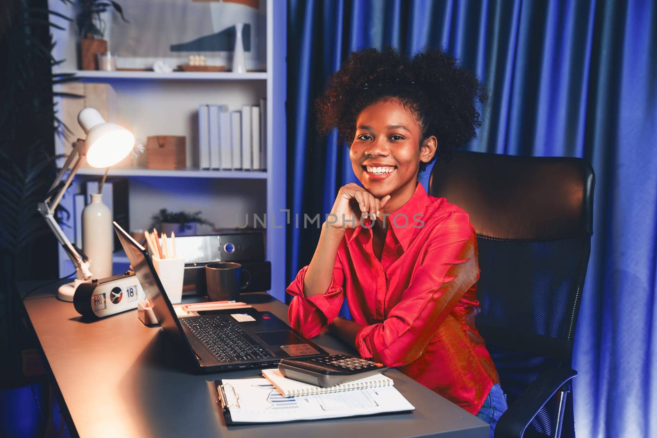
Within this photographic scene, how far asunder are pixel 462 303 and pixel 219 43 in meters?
1.67

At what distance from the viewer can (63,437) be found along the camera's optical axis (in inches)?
78.9

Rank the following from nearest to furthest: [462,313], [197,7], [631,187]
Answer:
[462,313]
[631,187]
[197,7]

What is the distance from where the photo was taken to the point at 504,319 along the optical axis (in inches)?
55.2

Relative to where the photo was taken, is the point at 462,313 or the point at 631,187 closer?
the point at 462,313

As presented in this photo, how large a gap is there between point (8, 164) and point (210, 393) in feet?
5.97

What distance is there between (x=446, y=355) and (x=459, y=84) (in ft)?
2.27

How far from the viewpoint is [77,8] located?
240 centimetres

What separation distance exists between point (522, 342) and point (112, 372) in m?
0.93

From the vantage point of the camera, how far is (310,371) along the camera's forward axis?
868mm

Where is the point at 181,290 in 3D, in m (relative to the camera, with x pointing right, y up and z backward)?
(-0.37, -0.18, -1.43)

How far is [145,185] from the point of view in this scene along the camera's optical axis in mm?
2549

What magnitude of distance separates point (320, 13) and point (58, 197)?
125cm

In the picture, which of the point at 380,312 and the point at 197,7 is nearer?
the point at 380,312

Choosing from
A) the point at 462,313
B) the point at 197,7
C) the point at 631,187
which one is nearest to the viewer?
the point at 462,313

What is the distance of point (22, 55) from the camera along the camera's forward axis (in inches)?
86.0

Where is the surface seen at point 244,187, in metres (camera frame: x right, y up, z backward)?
(-0.38, 0.14, -2.55)

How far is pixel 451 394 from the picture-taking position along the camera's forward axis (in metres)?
1.20

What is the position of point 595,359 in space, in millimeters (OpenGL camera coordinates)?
(992, -523, -2090)

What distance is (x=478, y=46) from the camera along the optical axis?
207cm

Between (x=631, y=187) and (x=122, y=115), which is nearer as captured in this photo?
(x=631, y=187)

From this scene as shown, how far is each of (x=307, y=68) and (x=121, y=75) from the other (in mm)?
738

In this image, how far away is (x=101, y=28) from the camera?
240 centimetres
